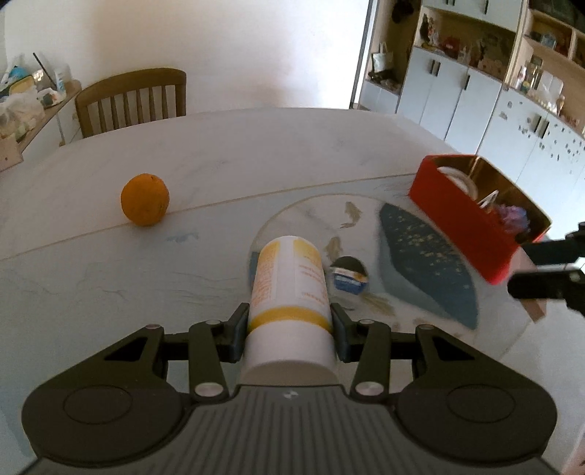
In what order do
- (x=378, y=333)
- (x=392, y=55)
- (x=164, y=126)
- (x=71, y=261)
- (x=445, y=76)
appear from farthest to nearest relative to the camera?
1. (x=392, y=55)
2. (x=445, y=76)
3. (x=164, y=126)
4. (x=71, y=261)
5. (x=378, y=333)

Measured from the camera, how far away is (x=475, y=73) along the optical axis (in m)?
1.439

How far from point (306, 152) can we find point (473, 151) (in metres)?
2.046

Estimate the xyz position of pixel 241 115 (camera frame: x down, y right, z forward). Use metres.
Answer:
(-0.252, -0.094, 0.494)

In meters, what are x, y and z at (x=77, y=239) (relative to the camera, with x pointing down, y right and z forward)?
(-0.004, -0.238, 0.241)

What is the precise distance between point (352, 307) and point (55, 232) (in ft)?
1.134

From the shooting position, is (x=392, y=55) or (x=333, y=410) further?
(x=392, y=55)

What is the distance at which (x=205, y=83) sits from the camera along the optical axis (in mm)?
957

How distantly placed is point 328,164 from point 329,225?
13.4cm

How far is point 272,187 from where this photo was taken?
333 mm

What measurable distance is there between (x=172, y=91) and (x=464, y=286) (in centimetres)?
107.8

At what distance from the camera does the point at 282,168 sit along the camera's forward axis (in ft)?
1.202

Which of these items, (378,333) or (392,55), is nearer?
(378,333)

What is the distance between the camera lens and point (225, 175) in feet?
1.124

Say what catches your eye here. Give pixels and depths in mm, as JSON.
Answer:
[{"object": "small blue-labelled container", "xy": [348, 275], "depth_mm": 230}, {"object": "dark blue speckled mat", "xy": [427, 255], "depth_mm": 280}, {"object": "white bottle", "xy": [288, 288], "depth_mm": 132}, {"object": "orange", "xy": [144, 199], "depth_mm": 242}, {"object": "red box", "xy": [460, 223], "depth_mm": 284}]

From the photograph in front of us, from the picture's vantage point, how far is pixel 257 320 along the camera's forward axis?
0.391 ft

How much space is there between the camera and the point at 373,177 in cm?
38.0

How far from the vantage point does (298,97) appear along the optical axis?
1173 mm
